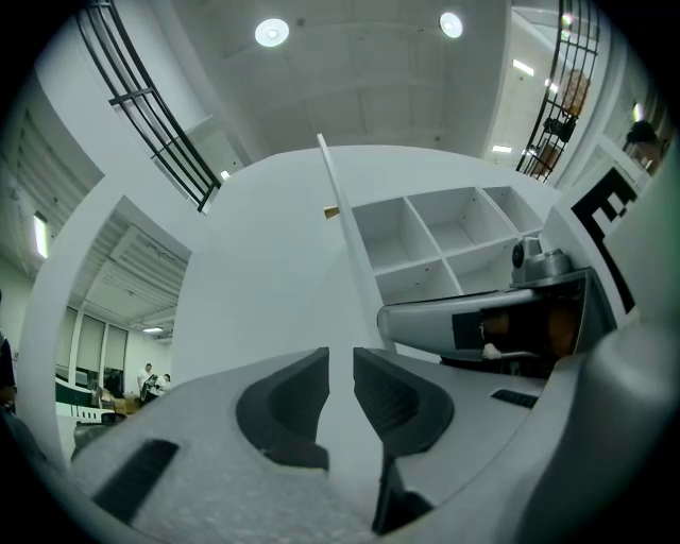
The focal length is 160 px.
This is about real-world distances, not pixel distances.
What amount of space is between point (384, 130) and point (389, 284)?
4764 millimetres

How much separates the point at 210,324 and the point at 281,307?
491 millimetres

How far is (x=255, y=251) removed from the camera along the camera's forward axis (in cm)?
95.2

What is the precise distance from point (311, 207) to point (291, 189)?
0.37 m

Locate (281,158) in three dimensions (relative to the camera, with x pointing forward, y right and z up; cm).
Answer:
(170.4, -74.0, 139.6)

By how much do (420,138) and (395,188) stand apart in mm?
4341

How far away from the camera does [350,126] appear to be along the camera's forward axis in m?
3.30

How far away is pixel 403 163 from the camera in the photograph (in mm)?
1191

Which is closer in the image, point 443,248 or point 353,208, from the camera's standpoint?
point 353,208

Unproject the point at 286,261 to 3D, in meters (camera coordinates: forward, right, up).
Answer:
(0.860, -0.298, 0.046)

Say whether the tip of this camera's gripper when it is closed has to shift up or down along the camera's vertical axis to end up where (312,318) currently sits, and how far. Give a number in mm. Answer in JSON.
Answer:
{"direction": "down", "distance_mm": 159}

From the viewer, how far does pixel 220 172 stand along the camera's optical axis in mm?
2648

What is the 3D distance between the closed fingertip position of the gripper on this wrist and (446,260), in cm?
48.3

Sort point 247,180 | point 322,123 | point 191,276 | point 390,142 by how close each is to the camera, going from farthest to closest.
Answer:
point 390,142 → point 322,123 → point 247,180 → point 191,276

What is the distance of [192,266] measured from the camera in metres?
1.04

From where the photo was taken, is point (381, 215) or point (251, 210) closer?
point (381, 215)

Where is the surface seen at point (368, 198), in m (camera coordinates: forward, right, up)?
(1.001, 0.184, 0.479)

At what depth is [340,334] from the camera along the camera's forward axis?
0.63 metres

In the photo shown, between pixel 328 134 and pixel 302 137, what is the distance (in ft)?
2.27

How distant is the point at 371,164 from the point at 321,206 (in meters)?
0.67

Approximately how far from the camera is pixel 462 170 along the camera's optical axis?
105.2 cm

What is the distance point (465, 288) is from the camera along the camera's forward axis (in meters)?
0.62

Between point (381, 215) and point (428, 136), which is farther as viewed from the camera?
point (428, 136)

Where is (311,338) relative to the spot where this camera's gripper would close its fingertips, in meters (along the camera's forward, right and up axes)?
(0.535, -0.129, -0.236)

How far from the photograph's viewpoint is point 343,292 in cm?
71.6

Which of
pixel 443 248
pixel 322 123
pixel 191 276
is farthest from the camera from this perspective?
pixel 322 123

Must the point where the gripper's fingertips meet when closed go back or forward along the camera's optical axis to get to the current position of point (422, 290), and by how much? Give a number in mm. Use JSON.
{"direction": "forward", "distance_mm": 528}
